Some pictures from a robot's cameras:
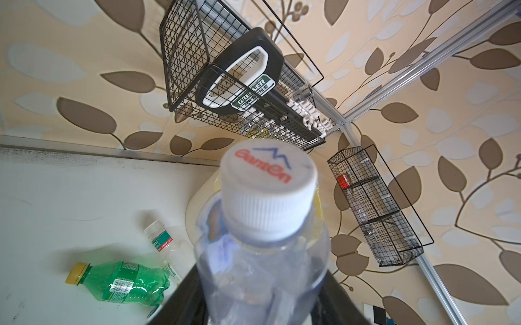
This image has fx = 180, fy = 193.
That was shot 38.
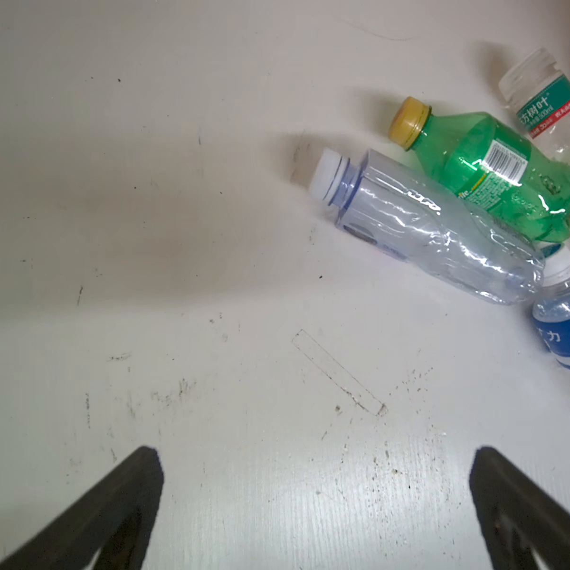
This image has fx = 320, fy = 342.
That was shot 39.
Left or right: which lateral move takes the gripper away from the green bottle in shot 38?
right
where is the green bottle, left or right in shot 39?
right
